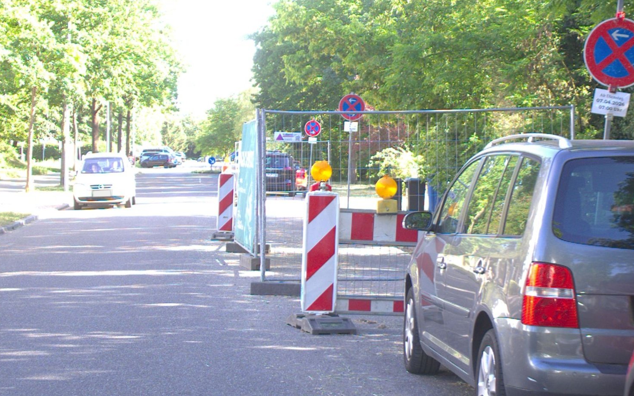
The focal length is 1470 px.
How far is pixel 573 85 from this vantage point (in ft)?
72.8

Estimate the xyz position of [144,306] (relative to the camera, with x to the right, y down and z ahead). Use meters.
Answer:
(-1.73, 1.08, 14.78)

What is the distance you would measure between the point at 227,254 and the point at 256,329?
9.41 meters

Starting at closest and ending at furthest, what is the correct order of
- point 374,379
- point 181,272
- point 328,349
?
point 374,379 < point 328,349 < point 181,272

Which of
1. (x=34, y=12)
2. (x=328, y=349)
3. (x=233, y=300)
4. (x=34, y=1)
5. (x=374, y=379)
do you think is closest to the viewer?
(x=374, y=379)

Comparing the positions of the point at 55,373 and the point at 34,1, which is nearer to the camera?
the point at 55,373

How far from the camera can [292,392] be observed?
9.42 metres

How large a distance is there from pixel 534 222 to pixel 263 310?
7.10 meters

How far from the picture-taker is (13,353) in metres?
11.3

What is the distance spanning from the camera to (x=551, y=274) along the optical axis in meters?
7.08

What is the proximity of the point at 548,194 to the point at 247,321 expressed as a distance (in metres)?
6.50

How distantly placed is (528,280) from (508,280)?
8.3 inches

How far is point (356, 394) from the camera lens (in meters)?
9.44

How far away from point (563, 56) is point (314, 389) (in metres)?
13.8

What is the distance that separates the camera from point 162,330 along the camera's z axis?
12.6 meters

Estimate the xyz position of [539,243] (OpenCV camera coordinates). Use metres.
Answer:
(1.09, 0.22, 7.21)

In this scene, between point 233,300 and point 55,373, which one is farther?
point 233,300

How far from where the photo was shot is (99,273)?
18.9 meters

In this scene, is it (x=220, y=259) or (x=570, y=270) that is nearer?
(x=570, y=270)

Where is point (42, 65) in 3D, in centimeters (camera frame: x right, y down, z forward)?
(-920, -442, 4917)

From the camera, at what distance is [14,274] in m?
18.8

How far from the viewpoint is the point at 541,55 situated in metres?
21.1

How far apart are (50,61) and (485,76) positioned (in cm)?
2962
